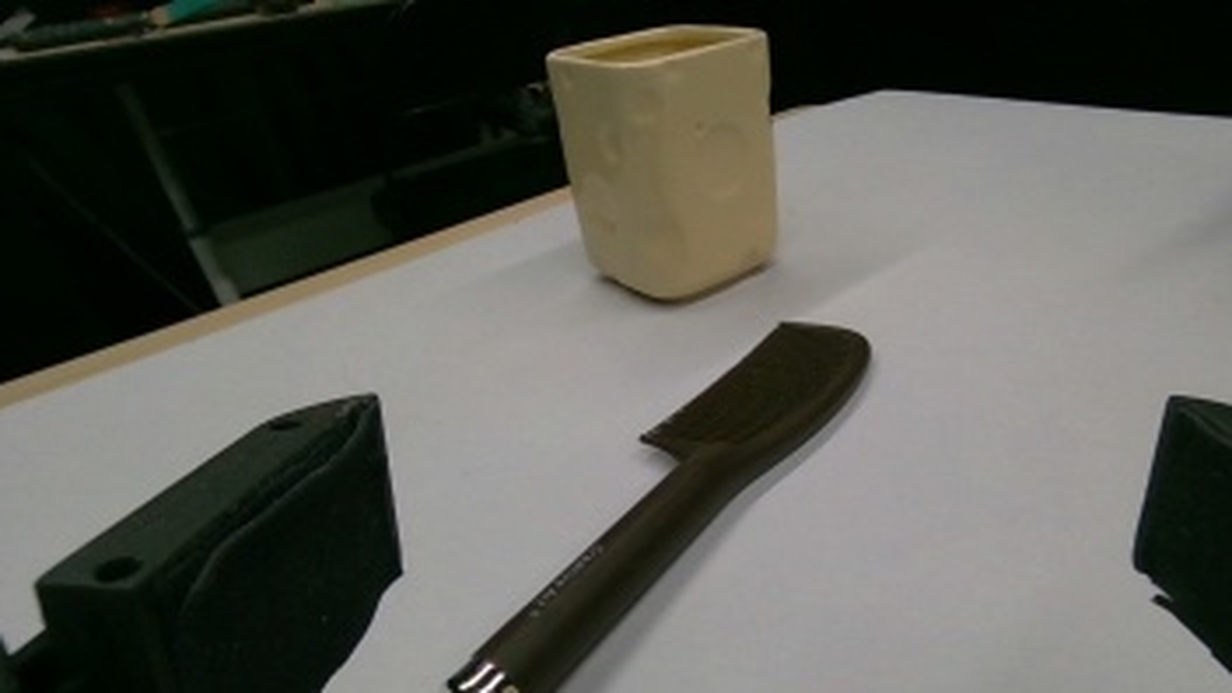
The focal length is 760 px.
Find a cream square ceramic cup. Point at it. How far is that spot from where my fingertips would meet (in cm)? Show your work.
Where the fingertips would meet: pixel (782, 433), depth ≈ 11.2 cm
Cream square ceramic cup: pixel (659, 92), depth ≈ 30.8 cm
Ahead = object depth - fingertip depth = 30.8 - 11.2 = 19.6 cm
Right of the fingertips ≈ -3.2 cm
Down from the fingertips ≈ -13.5 cm
Distance = sqrt(ahead^2 + right^2 + down^2) = sqrt(19.6^2 + (-3.2)^2 + (-13.5)^2) = 24.0 cm
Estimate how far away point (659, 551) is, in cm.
21.3
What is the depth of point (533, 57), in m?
1.156
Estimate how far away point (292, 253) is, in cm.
158.9
